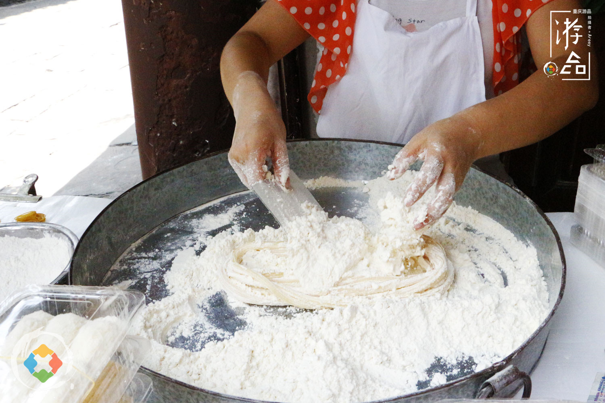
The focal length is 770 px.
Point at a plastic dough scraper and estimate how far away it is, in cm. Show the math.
Location: (285, 198)
Edges: (252, 190), (322, 208)
Size in pixels = sqrt((322 - 252)**2 + (208 - 190)**2) = 72 px
Physical size ~ 9.0 cm
Distance from the camera = focal length * physical size / size in pixels = 770 * 9.0 / 72 = 96.2 cm
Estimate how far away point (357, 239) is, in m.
0.912
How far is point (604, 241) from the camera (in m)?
0.914
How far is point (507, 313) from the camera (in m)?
0.841
